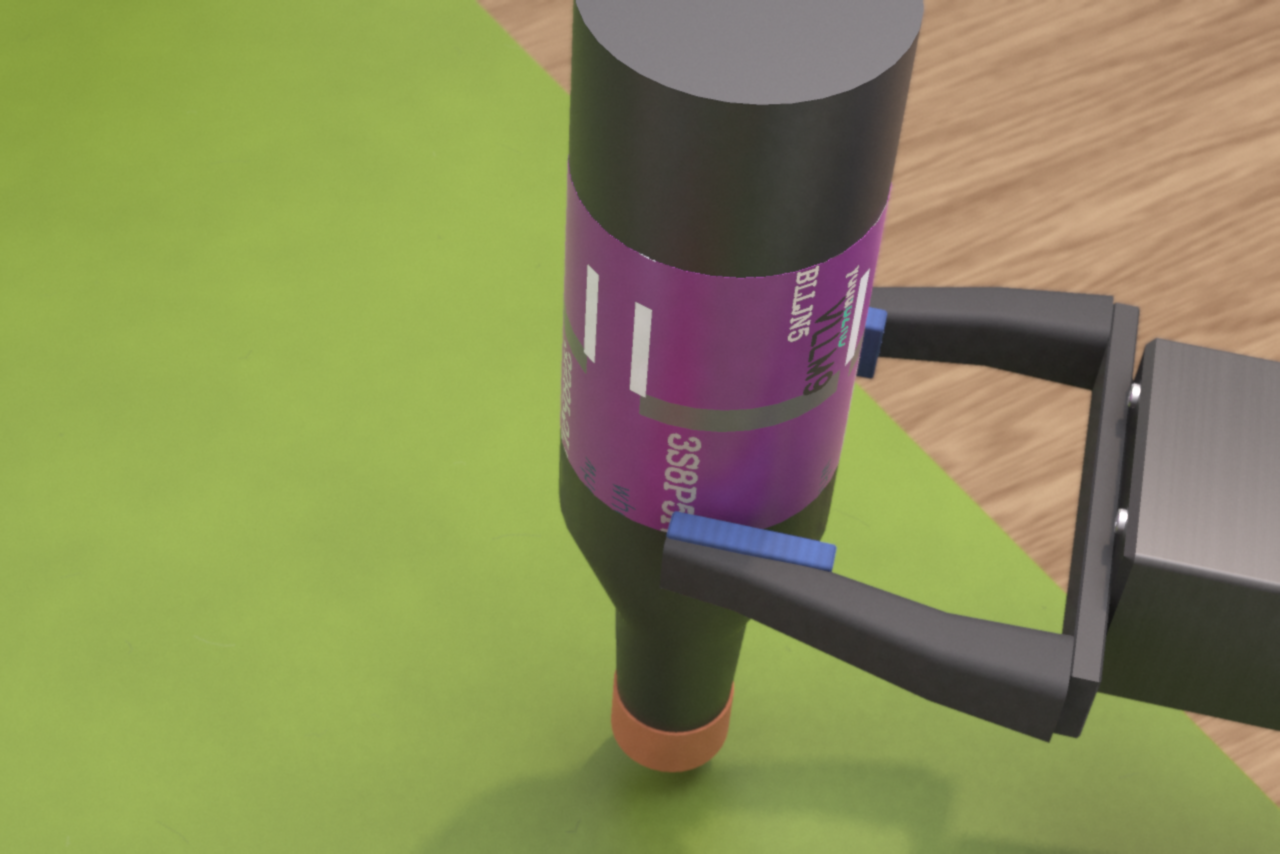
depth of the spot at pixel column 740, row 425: 40.3 cm
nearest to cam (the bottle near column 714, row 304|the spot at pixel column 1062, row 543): The bottle near column 714, row 304
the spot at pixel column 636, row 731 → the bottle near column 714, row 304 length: 17.2 cm
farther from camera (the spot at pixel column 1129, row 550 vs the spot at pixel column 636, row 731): The spot at pixel column 636, row 731
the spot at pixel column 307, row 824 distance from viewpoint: 53.4 cm
